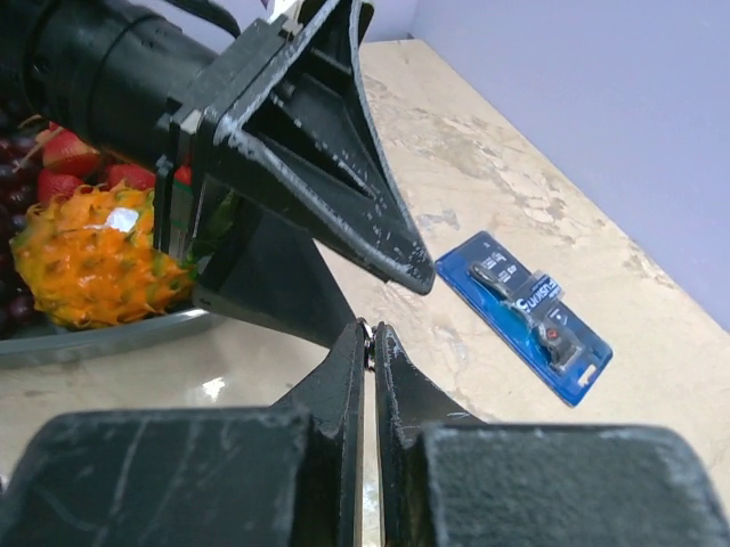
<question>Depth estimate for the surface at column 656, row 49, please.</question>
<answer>~52.1 centimeters</answer>
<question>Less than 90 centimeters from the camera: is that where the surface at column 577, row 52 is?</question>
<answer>Yep</answer>
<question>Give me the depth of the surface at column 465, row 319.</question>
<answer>~45.2 centimeters</answer>
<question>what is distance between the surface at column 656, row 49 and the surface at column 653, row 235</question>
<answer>~22.8 centimeters</answer>
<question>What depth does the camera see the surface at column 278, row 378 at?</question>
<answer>~36.2 centimeters</answer>
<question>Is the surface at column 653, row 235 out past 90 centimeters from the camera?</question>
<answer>Nope</answer>
